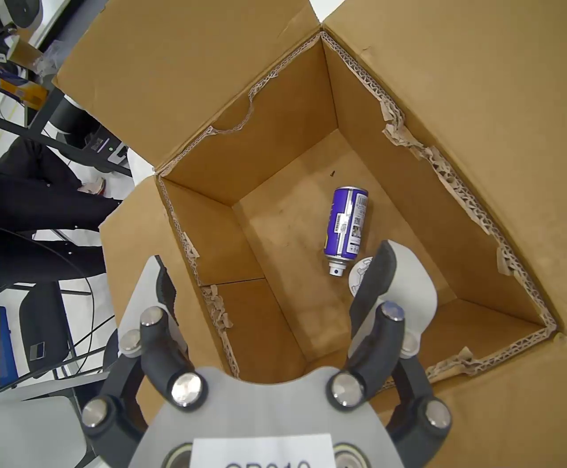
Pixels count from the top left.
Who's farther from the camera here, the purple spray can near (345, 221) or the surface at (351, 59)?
the purple spray can near (345, 221)
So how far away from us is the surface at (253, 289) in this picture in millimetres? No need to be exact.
303 millimetres
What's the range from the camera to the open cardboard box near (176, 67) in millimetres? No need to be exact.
195 millimetres
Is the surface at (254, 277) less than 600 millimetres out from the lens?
yes
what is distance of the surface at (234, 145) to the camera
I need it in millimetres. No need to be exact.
275 millimetres
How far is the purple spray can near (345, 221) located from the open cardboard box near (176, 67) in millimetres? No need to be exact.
243 millimetres
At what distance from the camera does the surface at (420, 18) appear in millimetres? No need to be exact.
148 millimetres
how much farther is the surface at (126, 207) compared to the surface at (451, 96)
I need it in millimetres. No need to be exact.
125 millimetres
